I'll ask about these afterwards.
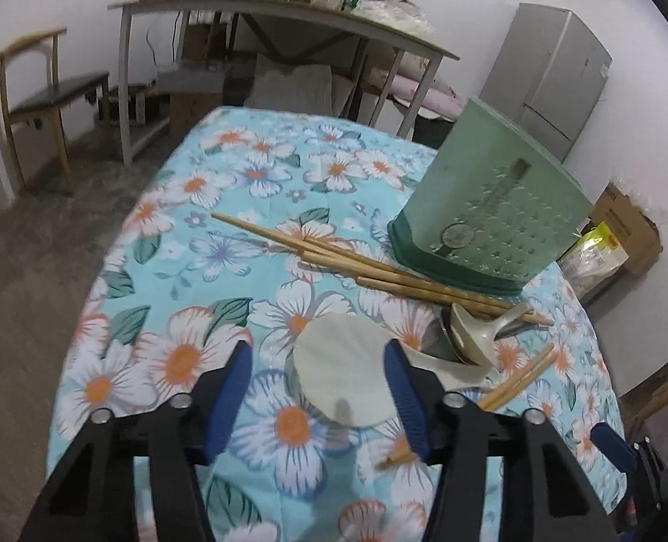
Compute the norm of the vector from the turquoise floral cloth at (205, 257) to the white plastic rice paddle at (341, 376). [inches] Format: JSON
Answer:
{"value_in": 4.5}
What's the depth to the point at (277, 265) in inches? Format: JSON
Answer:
{"value_in": 7.3}
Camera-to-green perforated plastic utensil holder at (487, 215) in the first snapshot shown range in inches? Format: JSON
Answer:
{"value_in": 7.4}
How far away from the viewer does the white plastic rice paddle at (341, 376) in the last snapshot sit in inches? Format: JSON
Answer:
{"value_in": 6.0}
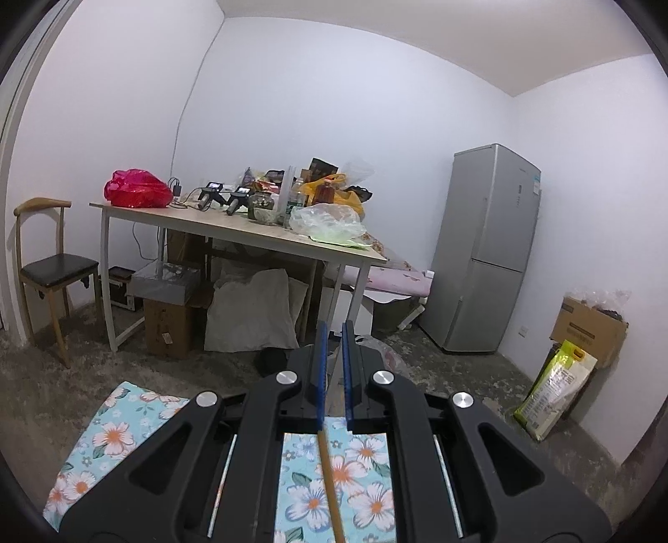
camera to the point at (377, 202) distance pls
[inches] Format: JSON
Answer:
{"value_in": 81.8}
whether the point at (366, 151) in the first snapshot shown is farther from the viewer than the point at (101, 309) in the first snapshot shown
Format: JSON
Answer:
{"value": true}
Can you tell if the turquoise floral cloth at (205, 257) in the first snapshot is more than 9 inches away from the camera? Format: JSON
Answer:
{"value": false}
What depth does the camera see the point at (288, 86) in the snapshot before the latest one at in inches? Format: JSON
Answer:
{"value_in": 44.5}
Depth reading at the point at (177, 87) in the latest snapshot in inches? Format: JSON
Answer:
{"value_in": 58.9}
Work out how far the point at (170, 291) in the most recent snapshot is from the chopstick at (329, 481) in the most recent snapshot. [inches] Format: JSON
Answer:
{"value_in": 45.1}
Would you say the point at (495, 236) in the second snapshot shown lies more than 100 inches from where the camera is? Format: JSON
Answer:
{"value": false}
